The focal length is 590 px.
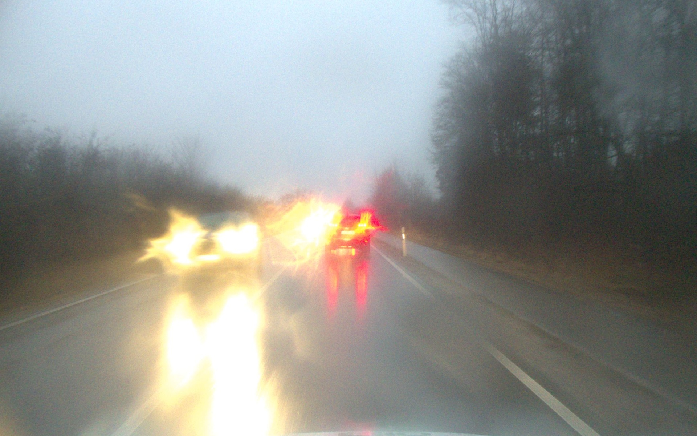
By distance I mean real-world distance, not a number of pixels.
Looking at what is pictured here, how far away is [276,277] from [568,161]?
11940mm

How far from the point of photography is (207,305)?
15136 mm

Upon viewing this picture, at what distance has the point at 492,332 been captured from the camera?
26.9 ft

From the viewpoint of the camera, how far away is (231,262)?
15443 mm

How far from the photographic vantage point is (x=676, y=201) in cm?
2659

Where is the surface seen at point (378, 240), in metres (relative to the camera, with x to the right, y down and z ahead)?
(0.88, 0.93, 21.71)

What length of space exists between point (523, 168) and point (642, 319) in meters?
18.1

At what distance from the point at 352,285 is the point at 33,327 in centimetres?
1351

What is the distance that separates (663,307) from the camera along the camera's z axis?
12.1 metres

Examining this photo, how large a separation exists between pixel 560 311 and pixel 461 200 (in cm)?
4049

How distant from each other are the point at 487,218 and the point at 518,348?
4199cm

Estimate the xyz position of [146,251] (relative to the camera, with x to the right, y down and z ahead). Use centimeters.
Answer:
(-998, 172, 2812)

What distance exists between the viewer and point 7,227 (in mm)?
15749

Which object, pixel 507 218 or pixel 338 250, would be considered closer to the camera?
pixel 338 250

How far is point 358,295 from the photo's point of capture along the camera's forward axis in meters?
21.4

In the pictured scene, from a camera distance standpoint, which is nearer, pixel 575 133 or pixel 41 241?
pixel 41 241

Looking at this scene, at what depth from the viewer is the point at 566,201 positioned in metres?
30.7

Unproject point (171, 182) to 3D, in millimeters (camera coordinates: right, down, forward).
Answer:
(-11440, -1923, 36717)

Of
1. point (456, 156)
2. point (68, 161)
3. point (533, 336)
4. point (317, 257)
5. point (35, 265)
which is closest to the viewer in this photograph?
point (533, 336)

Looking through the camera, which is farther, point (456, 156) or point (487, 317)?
point (456, 156)

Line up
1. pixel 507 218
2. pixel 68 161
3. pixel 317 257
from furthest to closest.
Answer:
pixel 507 218
pixel 68 161
pixel 317 257

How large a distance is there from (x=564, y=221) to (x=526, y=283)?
18.5m

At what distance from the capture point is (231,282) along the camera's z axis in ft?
50.5
